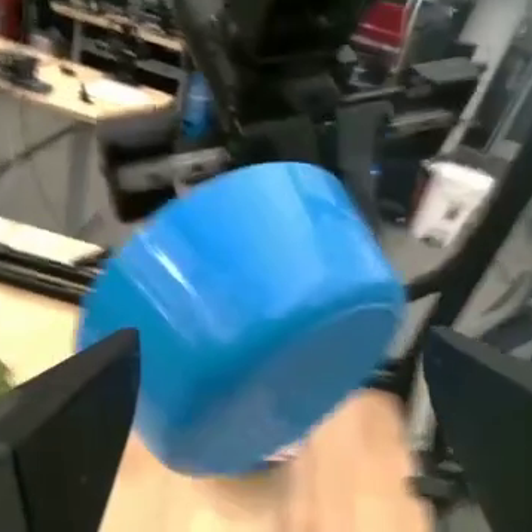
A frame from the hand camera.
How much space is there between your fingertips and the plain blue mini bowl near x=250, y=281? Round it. About 1 inch.
